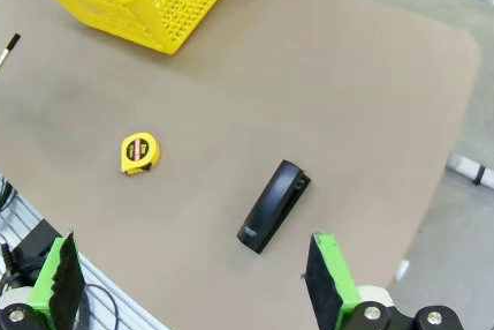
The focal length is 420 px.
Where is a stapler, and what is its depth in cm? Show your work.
Position in the image: (289, 181)
Endpoints: (247, 245), (298, 168)
Size in the image = √((298 − 247)² + (245 − 168)²) = 92 px
True size ≈ 11.1 cm
Distance = focal length × true size / size in the image = 420 × 11.1 / 92 = 50.7 cm
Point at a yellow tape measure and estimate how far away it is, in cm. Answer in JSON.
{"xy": [141, 152], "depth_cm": 62.9}
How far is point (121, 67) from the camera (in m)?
0.768
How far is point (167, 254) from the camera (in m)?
0.548
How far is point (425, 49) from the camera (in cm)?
56.3
